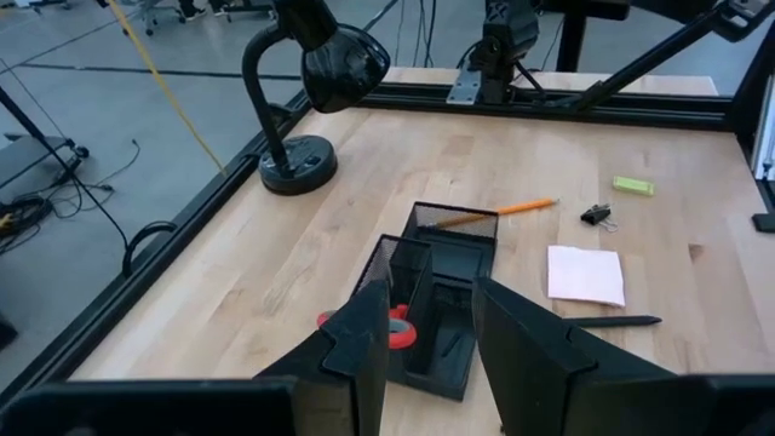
Are my jaws positioned on the left of the black organizer at (429, 262)? Write 1 for yes and 0 for no. 1
Moving 20 in along the pointing direction, do the gripper's fingertips undershoot the black organizer at (429, 262)? Write 1 for yes and 0 for no. 0
Is the gap between the gripper fingertips and the red-handled scissors at (402, 328) larger than 9 in, measured in a straight line? Write 1 for yes and 0 for no. 0
To land on the black organizer at (429, 262), should the red-handled scissors at (402, 328) move up or down on screen? up
